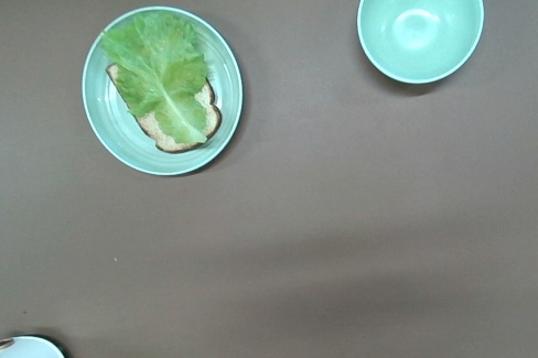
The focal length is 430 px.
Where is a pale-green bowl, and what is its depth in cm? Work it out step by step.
Position in the image: (420, 10)
Edges: (357, 18), (483, 18)
Apparent size = 483 − 357 = 126 px
True size ≈ 13.5 cm
Distance from the camera = focal length × true size / apparent size = 430 × 13.5 / 126 = 46.1 cm
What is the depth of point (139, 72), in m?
0.502
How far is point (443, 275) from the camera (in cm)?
55.5
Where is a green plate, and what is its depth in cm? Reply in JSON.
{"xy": [114, 126], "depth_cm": 53.7}
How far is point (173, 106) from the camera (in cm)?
49.9
